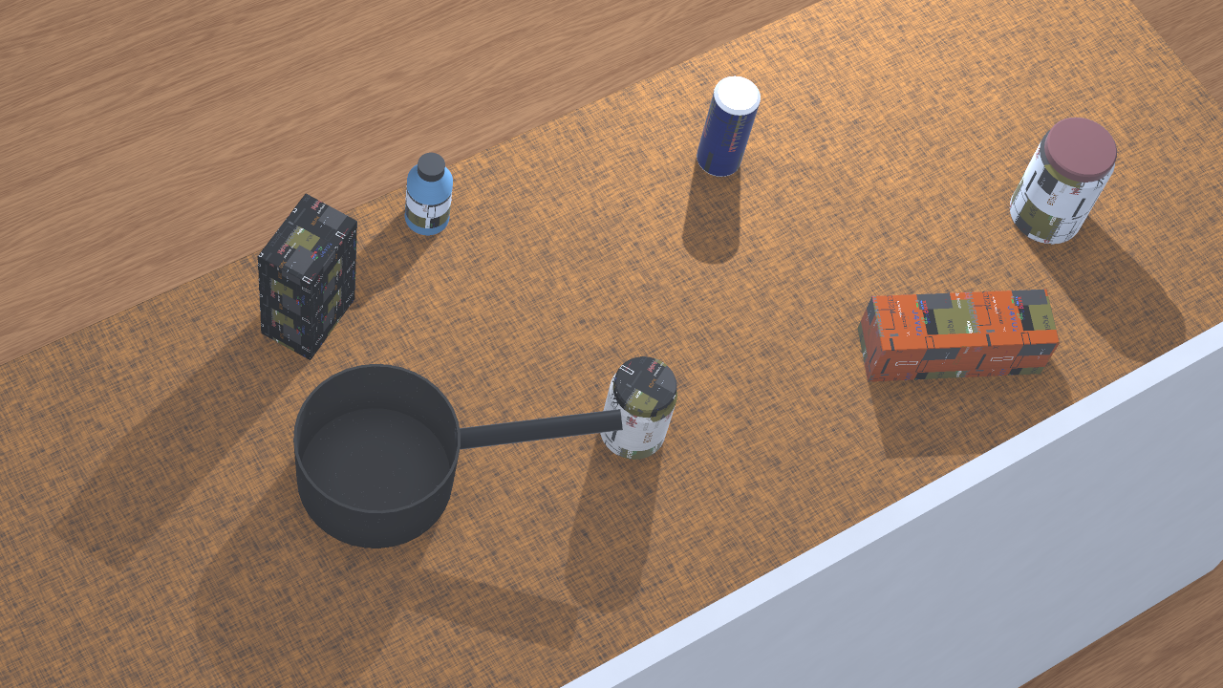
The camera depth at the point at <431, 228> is 2.41 metres.
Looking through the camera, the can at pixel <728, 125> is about 2.41 metres away.
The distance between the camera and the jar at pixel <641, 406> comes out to 2.22 metres.
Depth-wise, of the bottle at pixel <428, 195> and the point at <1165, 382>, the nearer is the point at <1165, 382>.
